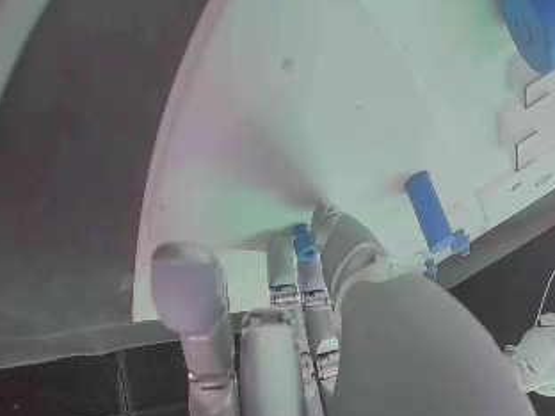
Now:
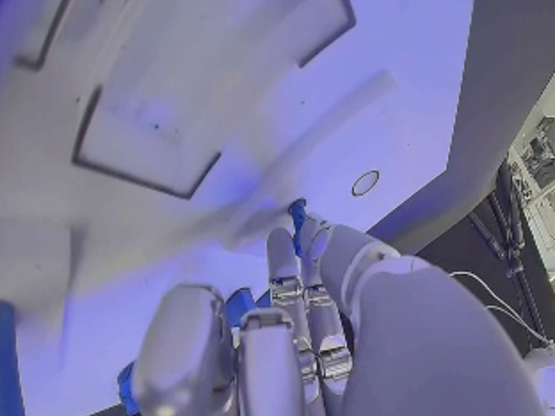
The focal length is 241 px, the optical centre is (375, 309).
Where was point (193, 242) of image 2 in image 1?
[473, 190]
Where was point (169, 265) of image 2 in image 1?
[456, 199]
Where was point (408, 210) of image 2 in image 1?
[544, 201]
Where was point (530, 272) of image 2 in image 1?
out of view
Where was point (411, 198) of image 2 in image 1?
[550, 192]
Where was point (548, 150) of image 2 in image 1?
out of view
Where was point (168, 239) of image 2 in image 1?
[470, 184]
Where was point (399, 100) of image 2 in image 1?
out of view
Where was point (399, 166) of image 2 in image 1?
out of view
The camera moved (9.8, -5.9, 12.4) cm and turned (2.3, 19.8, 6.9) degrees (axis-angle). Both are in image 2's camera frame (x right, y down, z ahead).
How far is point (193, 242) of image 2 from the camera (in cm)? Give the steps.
Match in image 1: (473, 190)
Lens distortion: too large to triangulate
Estimated depth ≈ 9.9 cm
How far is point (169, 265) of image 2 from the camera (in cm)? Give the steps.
Match in image 1: (456, 199)
Lens distortion: too large to triangulate
Estimated depth ≈ 9.8 cm
